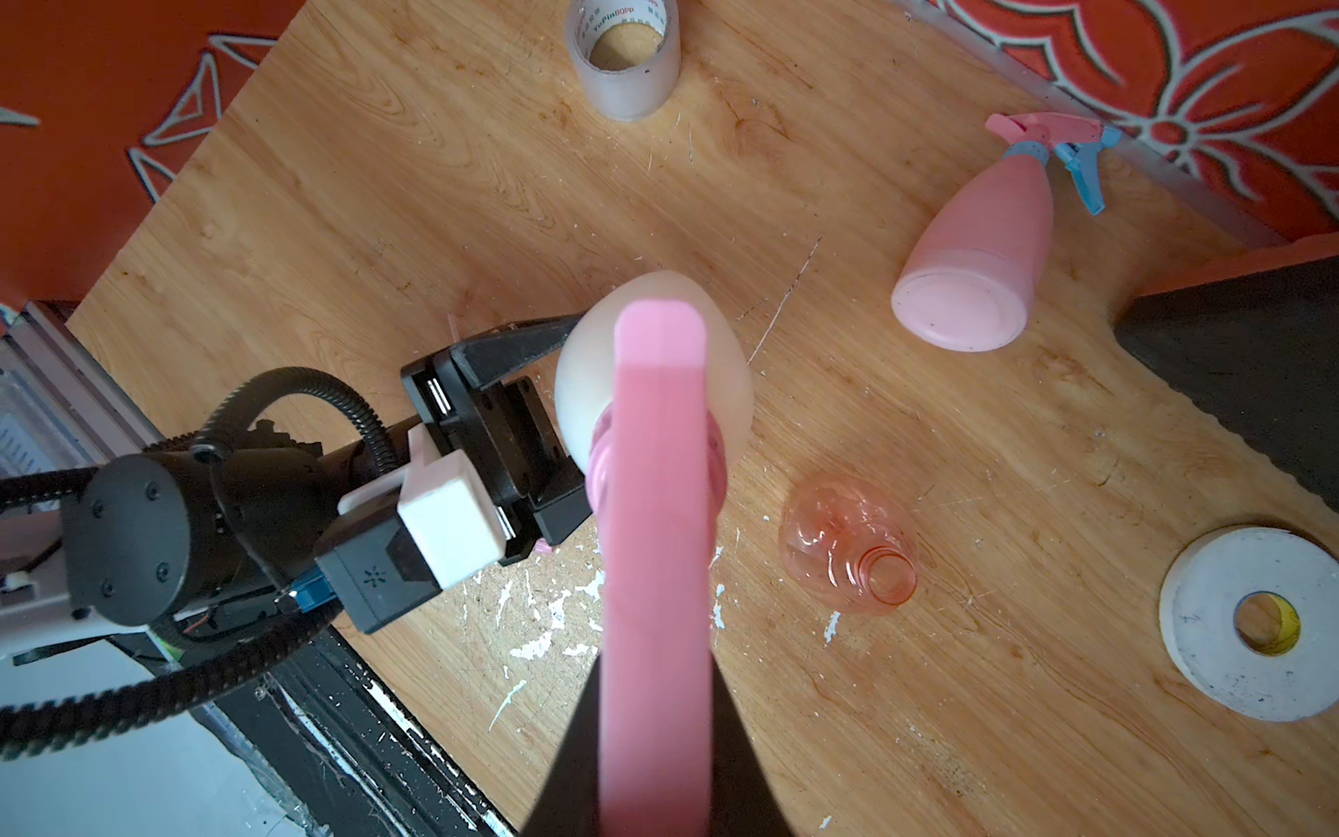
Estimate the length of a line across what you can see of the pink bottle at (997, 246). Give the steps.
Physical span ≈ 19.7 cm
Edge pixels: (940, 346), (1073, 116)
Apparent span = sqrt((1073 - 940)^2 + (346 - 116)^2) = 266 px
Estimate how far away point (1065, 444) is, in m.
0.36
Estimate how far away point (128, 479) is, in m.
0.17
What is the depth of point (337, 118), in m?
0.46
